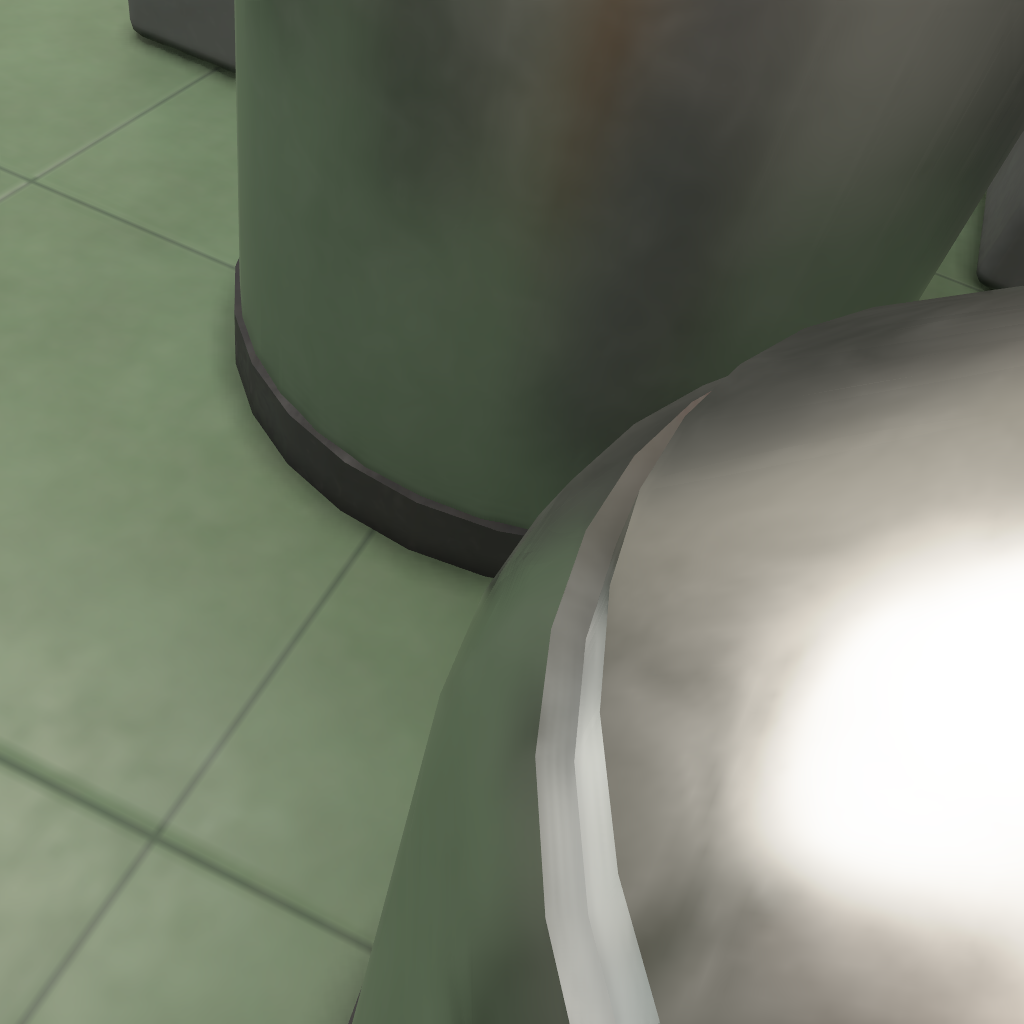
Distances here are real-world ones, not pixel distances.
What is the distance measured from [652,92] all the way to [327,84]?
1.012 ft

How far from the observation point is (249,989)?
2.856 ft

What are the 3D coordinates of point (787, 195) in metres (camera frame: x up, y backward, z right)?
(0.271, -0.838, 0.236)

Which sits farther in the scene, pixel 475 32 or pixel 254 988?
pixel 254 988

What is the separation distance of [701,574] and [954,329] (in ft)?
0.419

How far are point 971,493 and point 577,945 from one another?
15.6cm

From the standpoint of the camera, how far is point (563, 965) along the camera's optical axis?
25.5 cm

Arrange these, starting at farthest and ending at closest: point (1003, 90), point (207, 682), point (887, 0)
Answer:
1. point (207, 682)
2. point (1003, 90)
3. point (887, 0)

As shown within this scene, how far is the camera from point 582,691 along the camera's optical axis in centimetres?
30.8

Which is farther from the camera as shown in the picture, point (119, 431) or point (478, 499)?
point (119, 431)

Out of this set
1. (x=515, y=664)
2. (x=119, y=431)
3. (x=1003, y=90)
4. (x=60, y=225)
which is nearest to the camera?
(x=515, y=664)

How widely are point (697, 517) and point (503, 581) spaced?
10.0cm

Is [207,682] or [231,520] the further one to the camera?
[231,520]

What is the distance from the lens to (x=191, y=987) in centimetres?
86.3

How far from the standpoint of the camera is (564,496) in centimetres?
40.2

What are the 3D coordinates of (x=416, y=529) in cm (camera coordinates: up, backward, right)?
(-2.1, -119.5, -11.7)

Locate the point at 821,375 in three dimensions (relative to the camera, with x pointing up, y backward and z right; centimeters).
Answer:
(4.7, -33.9, 10.7)

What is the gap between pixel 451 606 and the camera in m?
1.183

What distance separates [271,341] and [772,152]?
65.1 cm

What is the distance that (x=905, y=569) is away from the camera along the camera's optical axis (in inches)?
9.68

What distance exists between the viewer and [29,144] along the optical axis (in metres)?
1.628

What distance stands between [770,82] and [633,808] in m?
0.672

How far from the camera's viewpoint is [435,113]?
32.75 inches
